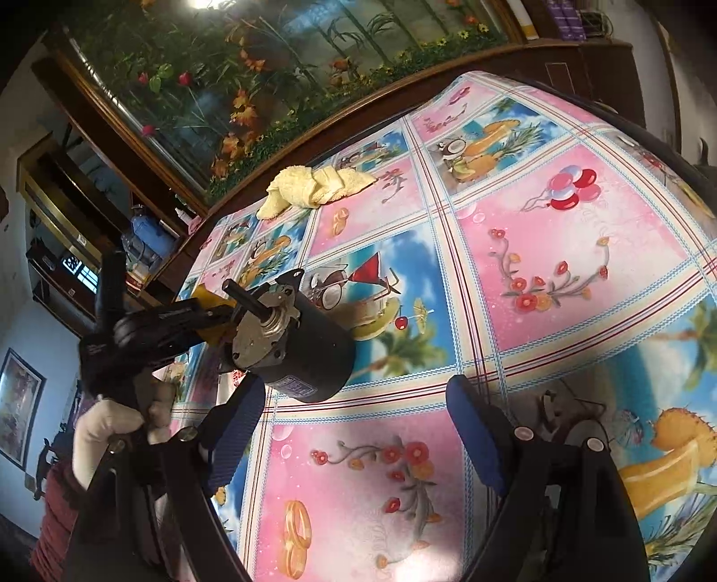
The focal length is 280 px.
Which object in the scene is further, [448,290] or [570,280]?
[448,290]

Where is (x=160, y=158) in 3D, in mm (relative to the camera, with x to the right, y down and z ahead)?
(-1045, -782, 1055)

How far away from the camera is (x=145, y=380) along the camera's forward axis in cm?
17.5

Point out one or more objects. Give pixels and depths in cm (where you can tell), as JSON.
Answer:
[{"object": "black cylindrical motor", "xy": [305, 340], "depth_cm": 13.6}, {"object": "pouch", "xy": [207, 297]}, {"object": "towel", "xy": [314, 188], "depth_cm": 31.7}]

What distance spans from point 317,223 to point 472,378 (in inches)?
10.11

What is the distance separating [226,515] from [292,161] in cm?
124.7

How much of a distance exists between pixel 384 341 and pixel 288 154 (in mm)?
1167

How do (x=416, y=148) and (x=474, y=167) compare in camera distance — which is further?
(x=416, y=148)

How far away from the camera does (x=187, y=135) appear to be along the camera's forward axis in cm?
100.8

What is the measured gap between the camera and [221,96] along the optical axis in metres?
0.869

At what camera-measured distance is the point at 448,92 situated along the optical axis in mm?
331

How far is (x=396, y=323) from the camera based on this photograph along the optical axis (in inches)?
6.59

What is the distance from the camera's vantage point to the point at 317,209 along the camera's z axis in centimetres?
34.5

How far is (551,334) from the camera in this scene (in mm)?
107

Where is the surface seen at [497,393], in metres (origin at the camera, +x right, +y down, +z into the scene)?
(0.065, 0.041, 0.110)

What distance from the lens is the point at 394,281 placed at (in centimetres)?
19.0

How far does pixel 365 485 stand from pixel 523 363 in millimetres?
97

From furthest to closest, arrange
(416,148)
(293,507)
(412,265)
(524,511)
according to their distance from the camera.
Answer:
(416,148) → (412,265) → (293,507) → (524,511)
